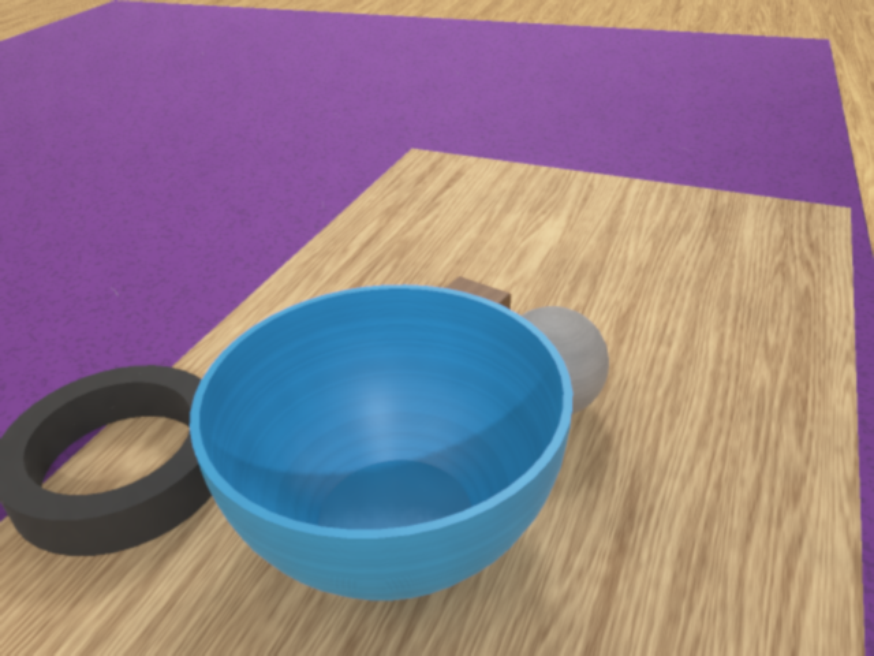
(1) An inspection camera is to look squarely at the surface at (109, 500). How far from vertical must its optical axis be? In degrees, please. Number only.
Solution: 0
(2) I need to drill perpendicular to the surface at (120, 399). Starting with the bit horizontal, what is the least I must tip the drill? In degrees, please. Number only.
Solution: 0
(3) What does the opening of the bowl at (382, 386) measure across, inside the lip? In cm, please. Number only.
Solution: 14.0
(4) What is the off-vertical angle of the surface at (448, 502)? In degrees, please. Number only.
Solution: 90
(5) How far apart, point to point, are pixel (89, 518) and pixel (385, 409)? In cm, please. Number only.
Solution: 13.8
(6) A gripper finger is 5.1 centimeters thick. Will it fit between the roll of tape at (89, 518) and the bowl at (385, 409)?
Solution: no
